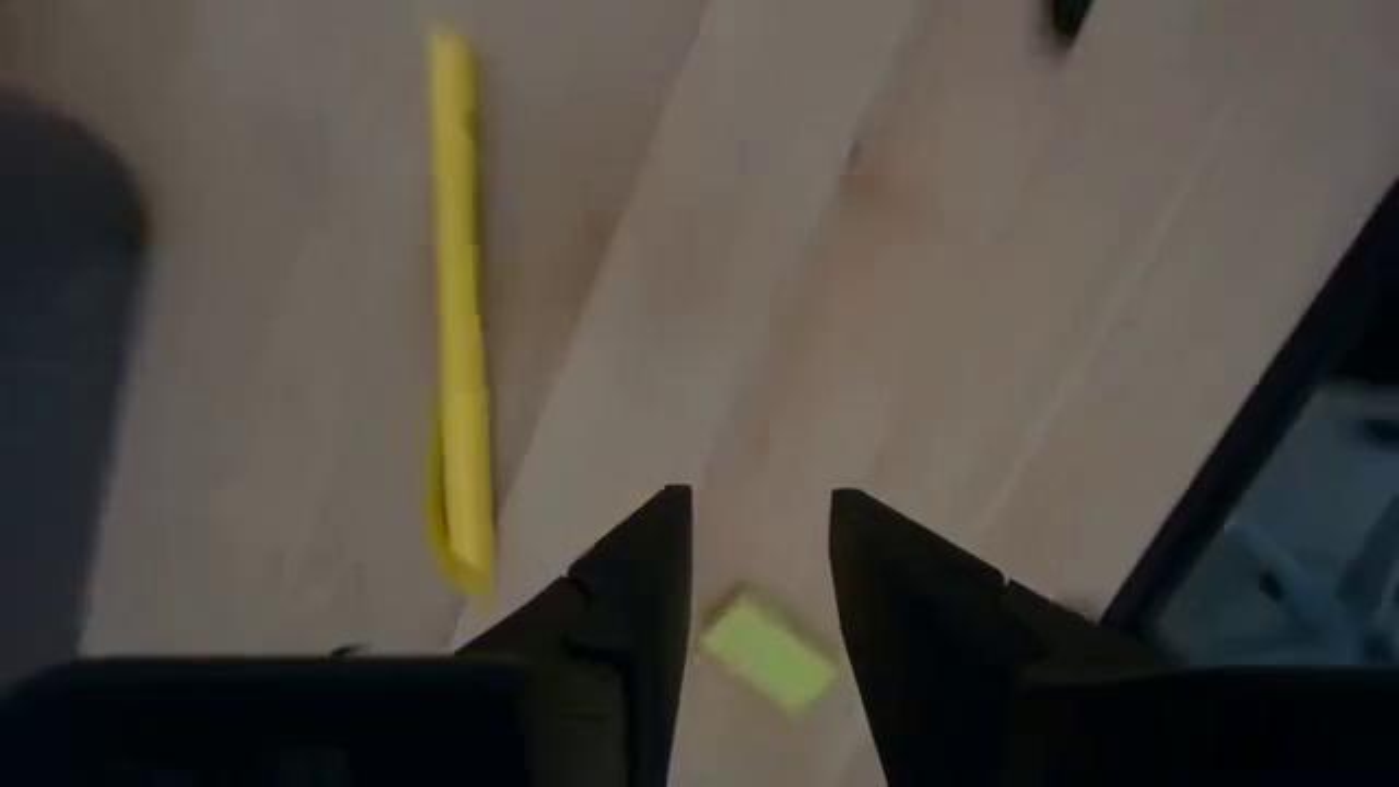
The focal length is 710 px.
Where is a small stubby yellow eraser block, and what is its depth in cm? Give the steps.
Position in the image: (768, 652)
Endpoints: (747, 684), (792, 624)
Span in pixels = √((792 − 747)² + (684 − 624)²) = 75 px
True span ≈ 2.5 cm
Depth = focal length × true span / span in pixels = 710 × 2.5 / 75 = 23.7 cm
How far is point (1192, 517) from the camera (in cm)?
23.3
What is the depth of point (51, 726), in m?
0.034
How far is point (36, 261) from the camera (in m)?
0.159
